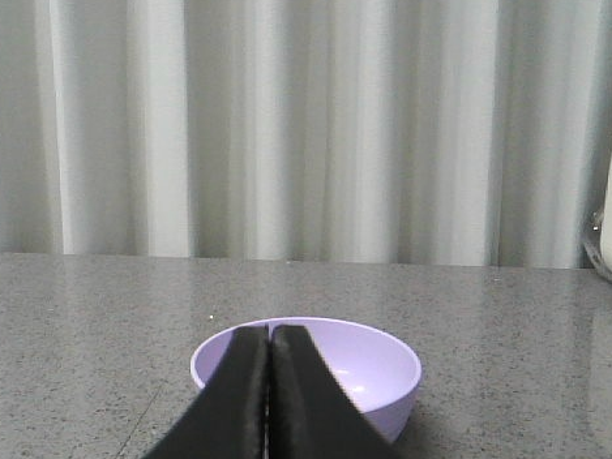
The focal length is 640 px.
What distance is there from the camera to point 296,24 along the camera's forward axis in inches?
29.76

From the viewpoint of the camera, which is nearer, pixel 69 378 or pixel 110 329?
pixel 69 378

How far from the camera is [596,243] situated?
2.455 ft

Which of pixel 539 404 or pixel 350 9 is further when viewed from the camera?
pixel 350 9

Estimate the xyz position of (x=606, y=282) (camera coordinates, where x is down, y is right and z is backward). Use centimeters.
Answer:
(5.7, 32.2, -72.1)

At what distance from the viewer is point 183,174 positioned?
2.580 feet

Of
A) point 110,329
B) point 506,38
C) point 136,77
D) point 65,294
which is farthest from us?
point 136,77

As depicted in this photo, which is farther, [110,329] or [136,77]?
[136,77]

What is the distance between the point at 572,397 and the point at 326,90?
45.4 cm

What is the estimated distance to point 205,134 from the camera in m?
0.794

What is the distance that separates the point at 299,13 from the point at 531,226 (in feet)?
1.266

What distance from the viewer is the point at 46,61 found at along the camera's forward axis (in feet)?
2.604

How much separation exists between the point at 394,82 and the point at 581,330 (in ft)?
1.109

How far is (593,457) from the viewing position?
39.3cm

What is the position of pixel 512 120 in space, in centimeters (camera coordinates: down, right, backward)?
(-13.0, 24.4, -78.2)

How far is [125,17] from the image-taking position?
2.577ft

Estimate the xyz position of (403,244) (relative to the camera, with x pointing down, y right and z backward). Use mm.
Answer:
(19, 122, -815)

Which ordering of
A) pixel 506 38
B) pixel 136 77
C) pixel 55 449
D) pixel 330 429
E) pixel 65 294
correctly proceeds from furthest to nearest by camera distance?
pixel 136 77
pixel 506 38
pixel 65 294
pixel 55 449
pixel 330 429

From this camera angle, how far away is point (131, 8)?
780 mm

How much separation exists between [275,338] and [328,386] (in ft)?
0.062

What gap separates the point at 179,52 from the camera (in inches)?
29.66

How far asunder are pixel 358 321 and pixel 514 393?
0.163 metres

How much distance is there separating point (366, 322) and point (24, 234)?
1.687ft
